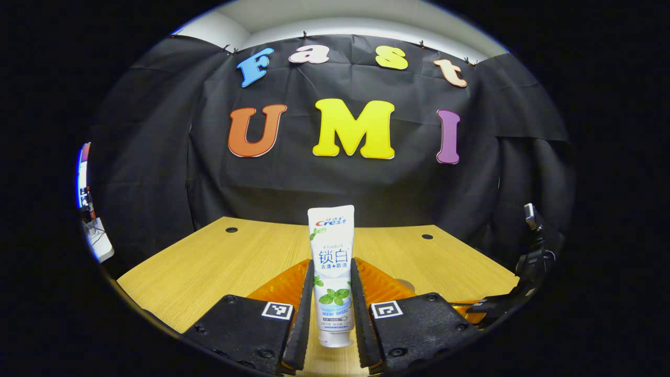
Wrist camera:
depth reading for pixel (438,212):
0.65 m
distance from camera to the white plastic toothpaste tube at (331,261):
0.13 m
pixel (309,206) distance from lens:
0.66 m
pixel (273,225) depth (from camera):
0.62 m
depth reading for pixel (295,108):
0.60 m
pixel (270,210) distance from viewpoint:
0.66 m
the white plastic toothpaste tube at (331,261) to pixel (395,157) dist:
0.59 m
